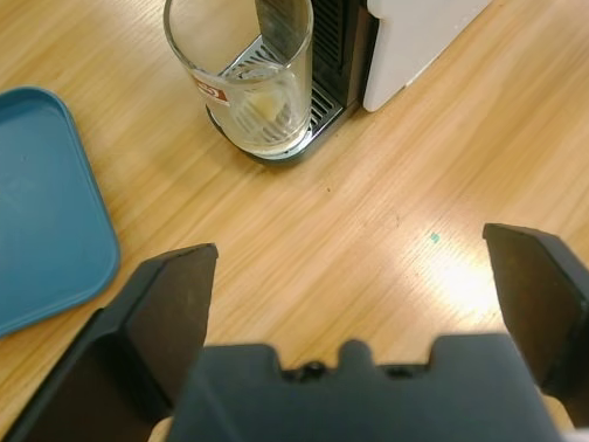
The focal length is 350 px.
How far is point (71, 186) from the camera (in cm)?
25.3
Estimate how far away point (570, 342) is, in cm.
7.7
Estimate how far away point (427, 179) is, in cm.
28.3
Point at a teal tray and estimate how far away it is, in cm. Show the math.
Pixel: (23, 201)
Endpoints: (42, 90), (42, 319)
Apparent span = 319 − 90 = 229 px
True span ≈ 17.0 cm
Distance = focal length × true span / apparent span = 350 × 17.0 / 229 = 26.0 cm
